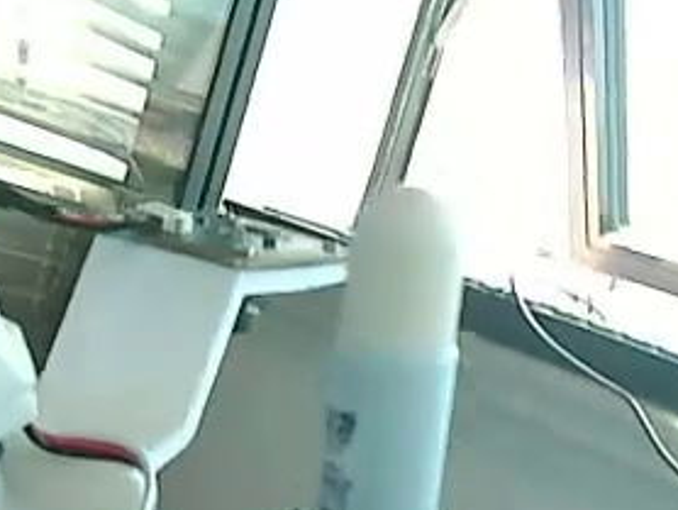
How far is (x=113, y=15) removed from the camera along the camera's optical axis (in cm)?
72.4

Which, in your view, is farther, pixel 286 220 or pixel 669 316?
pixel 669 316

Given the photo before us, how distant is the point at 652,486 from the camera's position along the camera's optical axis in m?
0.518

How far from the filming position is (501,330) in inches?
21.52

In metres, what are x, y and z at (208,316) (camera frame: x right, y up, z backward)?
(-0.022, -0.010, -0.185)

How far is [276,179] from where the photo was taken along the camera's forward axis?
801 mm

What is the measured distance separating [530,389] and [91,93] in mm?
360

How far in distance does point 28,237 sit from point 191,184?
0.111 metres

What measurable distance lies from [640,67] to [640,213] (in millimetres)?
128

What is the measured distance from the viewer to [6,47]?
2.273 ft

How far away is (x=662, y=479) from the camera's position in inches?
20.25

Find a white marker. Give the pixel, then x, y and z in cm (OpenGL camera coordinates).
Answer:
(386,320), at (0.5, -0.6, -10.6)

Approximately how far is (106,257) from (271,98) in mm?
598

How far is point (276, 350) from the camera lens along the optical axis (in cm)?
70.9

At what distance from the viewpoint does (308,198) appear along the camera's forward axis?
818mm

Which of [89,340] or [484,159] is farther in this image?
[484,159]

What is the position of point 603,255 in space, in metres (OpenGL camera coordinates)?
(0.238, 0.000, -0.974)

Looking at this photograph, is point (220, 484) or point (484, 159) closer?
point (220, 484)
